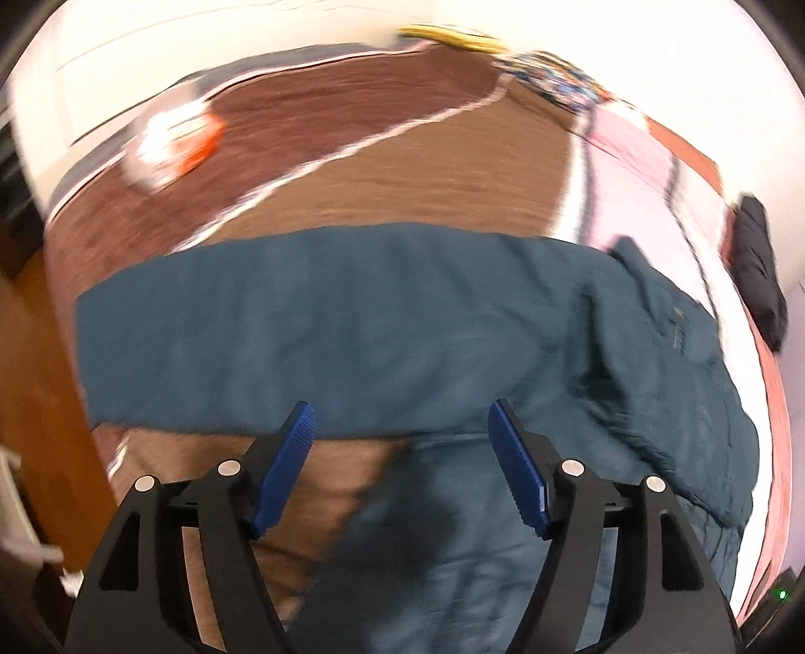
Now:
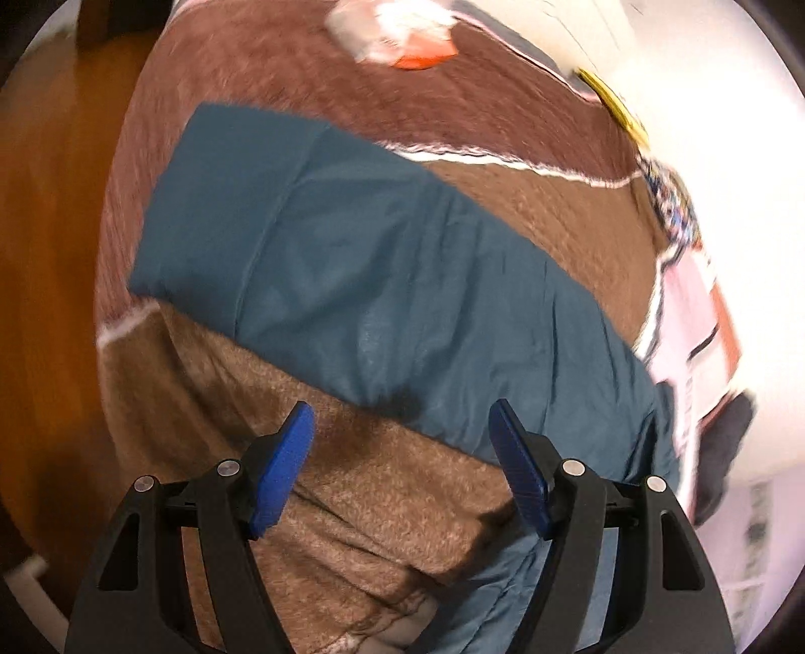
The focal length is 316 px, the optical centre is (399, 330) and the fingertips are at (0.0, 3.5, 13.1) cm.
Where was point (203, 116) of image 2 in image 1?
[80, 303]
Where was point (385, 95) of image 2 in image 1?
[175, 208]
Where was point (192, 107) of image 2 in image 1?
[75, 302]
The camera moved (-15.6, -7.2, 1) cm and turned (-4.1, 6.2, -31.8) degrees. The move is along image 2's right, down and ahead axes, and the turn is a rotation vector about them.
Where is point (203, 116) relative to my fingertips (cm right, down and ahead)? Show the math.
In image 1: (80, 303)
Lens distortion: too large to triangulate
Depth by eye ≈ 13.9 cm
Right of the camera ≈ -12.8 cm
Down from the camera ≈ -14.0 cm
From the fingertips = (right, down, depth) - fingertips = (-12.8, -14.0, 13.9) - (0.0, 3.5, 13.1) = (-12.8, -17.5, 0.8) cm
Would the fingertips close on that exact spot? no
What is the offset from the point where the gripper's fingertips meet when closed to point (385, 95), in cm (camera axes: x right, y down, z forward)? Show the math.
In image 1: (175, 208)
Lens distortion: too large to triangulate
Depth by eye ≈ 22.9 cm
Right of the camera ≈ -1.3 cm
Down from the camera ≈ -21.4 cm
From the fingertips = (right, down, depth) - fingertips = (-1.3, -21.4, 22.9) - (0.0, 3.5, 13.1) = (-1.3, -24.9, 9.8) cm
Would the fingertips close on that exact spot? no
